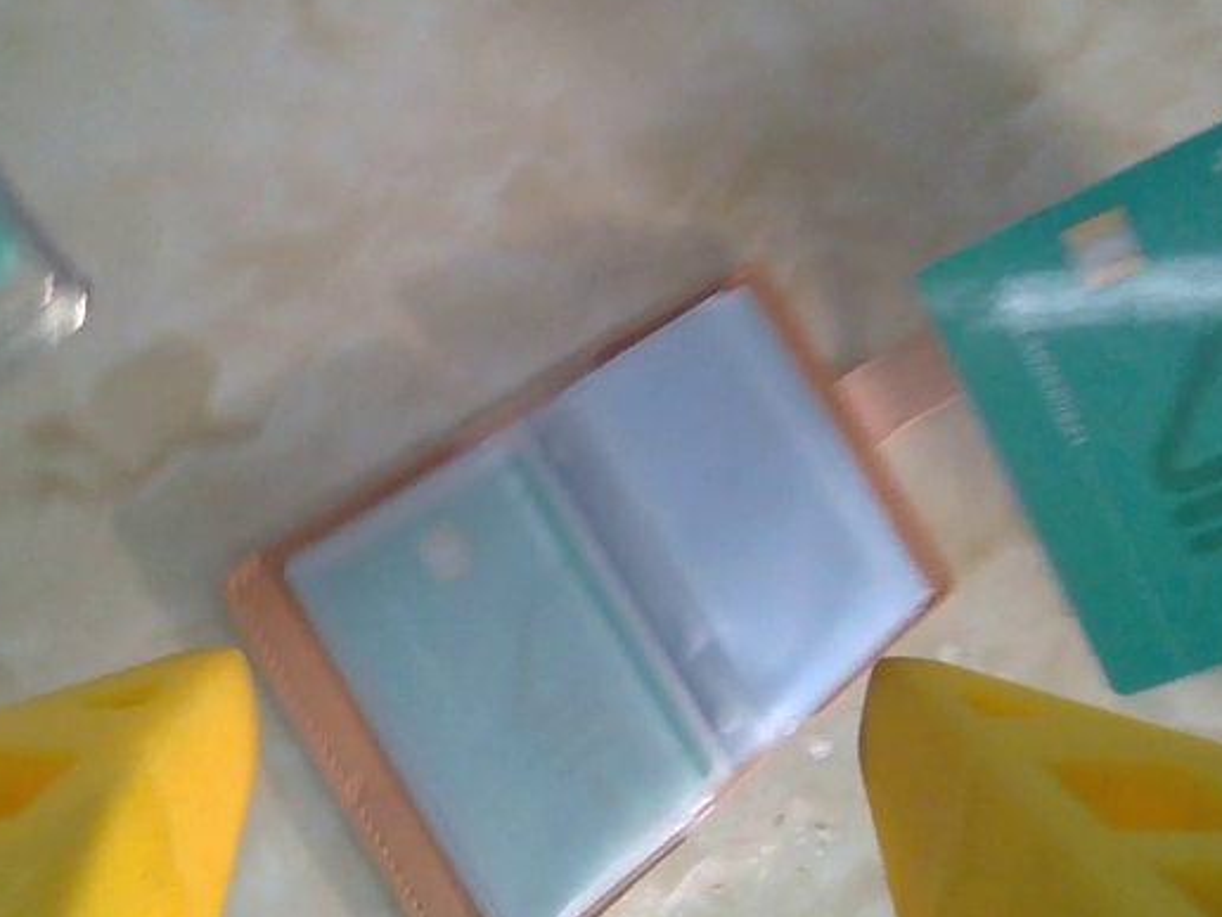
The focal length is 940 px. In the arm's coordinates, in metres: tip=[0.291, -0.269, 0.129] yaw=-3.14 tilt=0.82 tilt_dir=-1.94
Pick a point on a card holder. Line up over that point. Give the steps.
Card holder: at (593, 614)
Spot straight below the gripper: (364, 671)
Offset right in the image ≈ 0.050 m
Offset up in the image ≈ 0.013 m
Image right, in the arm's axes = (cos(yaw), sin(yaw)) = (cos(-3.14), sin(-3.14)) = (-1.000, -0.002)
Image up, in the arm's axes = (-sin(yaw), cos(yaw)) = (0.002, -1.000)
Move = offset right · image right + offset up · image up = 0.050 · (-1.000, -0.002) + 0.013 · (0.002, -1.000) = (-0.050, -0.013) m
Target = tip + move = (0.291, -0.269) + (-0.050, -0.013) = (0.241, -0.282) m
Length of the move = √((-0.050)² + (-0.013)²) = 0.052 m
Lined up already (within 0.02 m)? 0.052 ≥ 0.02, so no
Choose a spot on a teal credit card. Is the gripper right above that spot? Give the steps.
Teal credit card: at (1137, 401)
Spot straight below the gripper: (364, 671)
Offset right in the image ≈ 0.104 m
Offset up in the image ≈ 0.045 m
Image right, in the arm's axes = (cos(yaw), sin(yaw)) = (cos(-3.14), sin(-3.14)) = (-1.000, -0.002)
Image up, in the arm's axes = (-sin(yaw), cos(yaw)) = (0.002, -1.000)
Move = offset right · image right + offset up · image up = 0.104 · (-1.000, -0.002) + 0.045 · (0.002, -1.000) = (-0.104, -0.045) m
Target = tip + move = (0.291, -0.269) + (-0.104, -0.045) = (0.187, -0.314) m
Length of the move = √((-0.104)² + (-0.045)²) = 0.113 m
Lined up (within 0.02 m)? 0.113 ≥ 0.02, so no
